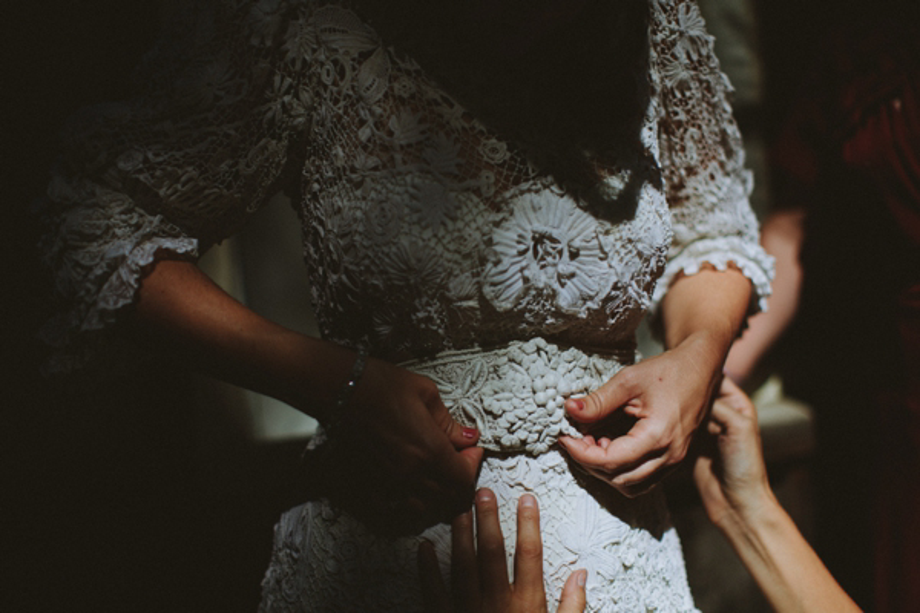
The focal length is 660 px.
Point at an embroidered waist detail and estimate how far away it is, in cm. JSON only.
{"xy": [519, 388], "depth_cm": 52.6}
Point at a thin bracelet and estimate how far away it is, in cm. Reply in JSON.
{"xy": [347, 391], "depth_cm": 47.8}
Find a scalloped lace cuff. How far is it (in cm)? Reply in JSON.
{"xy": [721, 261], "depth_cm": 66.2}
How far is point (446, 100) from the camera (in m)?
0.509
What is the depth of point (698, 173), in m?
0.676
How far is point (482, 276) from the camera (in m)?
0.501
